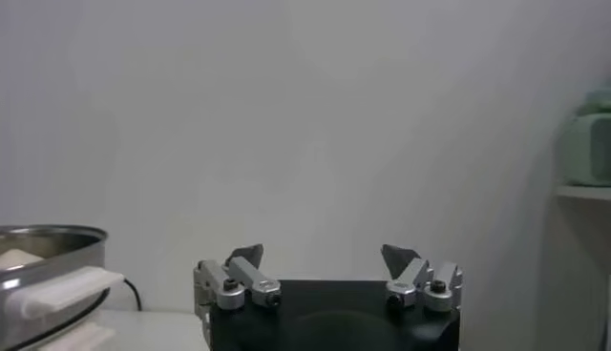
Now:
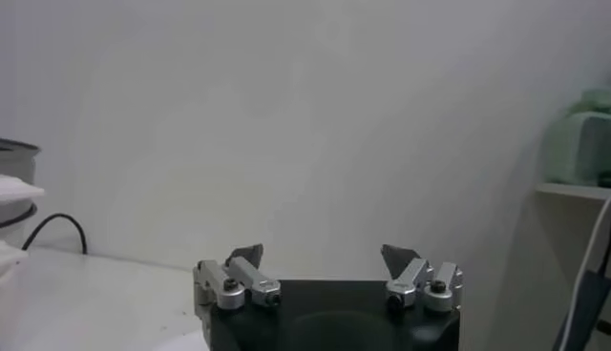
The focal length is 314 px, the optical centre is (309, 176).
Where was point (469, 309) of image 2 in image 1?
[510, 318]
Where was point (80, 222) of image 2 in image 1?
[133, 282]
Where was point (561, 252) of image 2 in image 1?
[594, 251]
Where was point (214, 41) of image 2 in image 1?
[231, 101]
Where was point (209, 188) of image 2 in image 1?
[245, 235]
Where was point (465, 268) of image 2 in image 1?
[499, 278]
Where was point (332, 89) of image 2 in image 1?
[345, 128]
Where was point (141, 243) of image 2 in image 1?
[190, 294]
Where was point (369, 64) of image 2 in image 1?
[376, 100]
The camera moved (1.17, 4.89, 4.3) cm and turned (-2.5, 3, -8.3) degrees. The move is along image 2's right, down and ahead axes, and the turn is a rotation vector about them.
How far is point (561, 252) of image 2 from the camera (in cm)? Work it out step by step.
In image 1: (594, 251)
Lens distortion: small
Without the rotation = (594, 251) rotated by (2.5, -3, 8.3) degrees = (550, 271)
Parallax in y = 271 − 252 = 19 px
Pixels from centre = 271 − 176 = 95 px
Depth = (focal length × move down − pixels from centre × move ahead) ÷ parallax = (314 × 4.89 − 95 × 4.3) ÷ 19 = (1535.46 − 408.5) ÷ 19 = 1126.96 ÷ 19 = 59.3 cm
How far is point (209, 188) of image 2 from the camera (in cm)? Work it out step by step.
In image 1: (245, 235)
Lens distortion: small
Without the rotation = (245, 235) rotated by (2.5, -3, 8.3) degrees = (221, 211)
Parallax in y = 211 − 188 = 23 px
Pixels from centre = 211 − 176 = 35 px
Depth = (focal length × move down − pixels from centre × move ahead) ÷ parallax = (314 × 4.89 − 35 × 4.3) ÷ 23 = (1535.46 − 150.5) ÷ 23 = 1384.96 ÷ 23 = 60.2 cm
